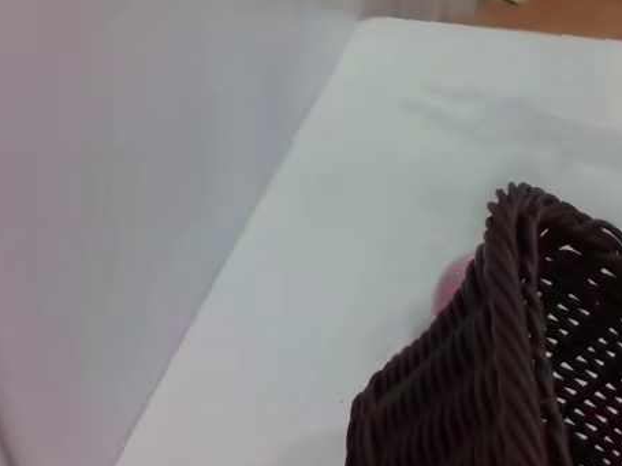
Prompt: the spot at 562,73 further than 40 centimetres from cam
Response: Yes.

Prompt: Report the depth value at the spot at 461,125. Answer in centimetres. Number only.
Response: 76.7

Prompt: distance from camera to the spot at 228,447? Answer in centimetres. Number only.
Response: 49.2

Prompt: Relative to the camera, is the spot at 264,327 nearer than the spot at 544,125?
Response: Yes.

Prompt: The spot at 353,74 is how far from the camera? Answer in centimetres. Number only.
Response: 83.5

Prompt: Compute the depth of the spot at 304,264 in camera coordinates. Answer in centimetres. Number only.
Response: 61.4

